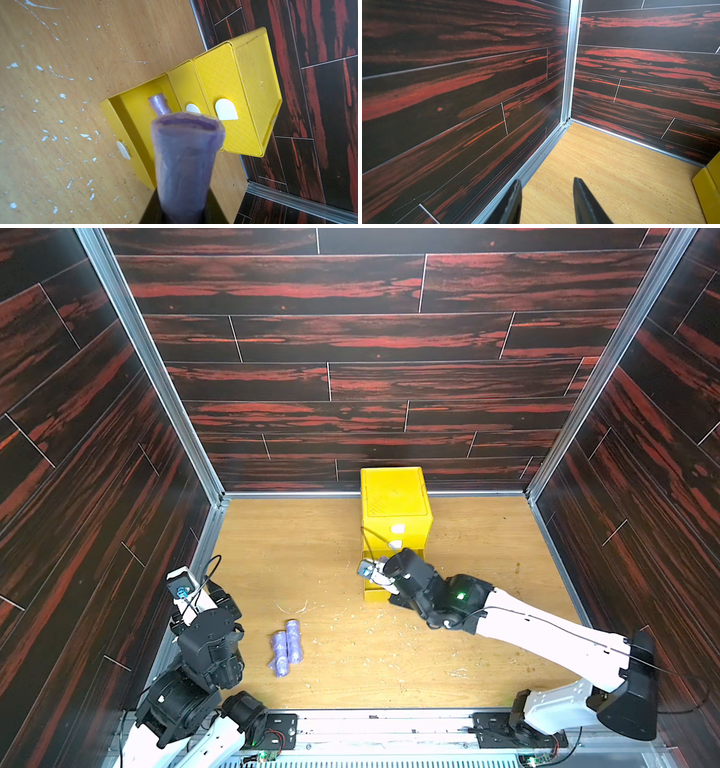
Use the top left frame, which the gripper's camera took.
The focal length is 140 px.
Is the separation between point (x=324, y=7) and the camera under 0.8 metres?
Yes.
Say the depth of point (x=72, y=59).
Around 249 millimetres.
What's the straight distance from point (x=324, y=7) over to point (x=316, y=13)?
Around 15 millimetres.
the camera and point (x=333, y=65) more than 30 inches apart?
No.
